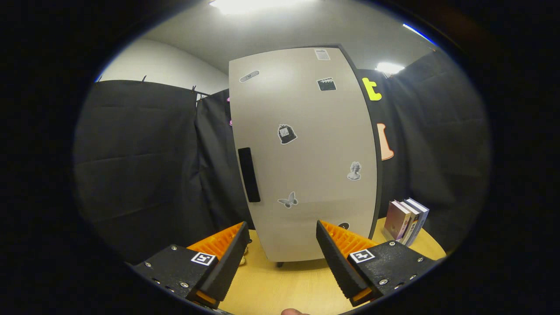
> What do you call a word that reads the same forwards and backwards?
A palindrome
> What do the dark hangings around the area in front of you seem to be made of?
Fabric
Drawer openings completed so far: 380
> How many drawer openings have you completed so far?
380 drawer openings
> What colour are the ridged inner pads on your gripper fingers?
Orange
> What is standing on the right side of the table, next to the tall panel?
A few books
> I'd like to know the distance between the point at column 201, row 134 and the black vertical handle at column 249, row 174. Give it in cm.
93.7cm.
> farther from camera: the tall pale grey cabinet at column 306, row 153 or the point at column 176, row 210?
The point at column 176, row 210.
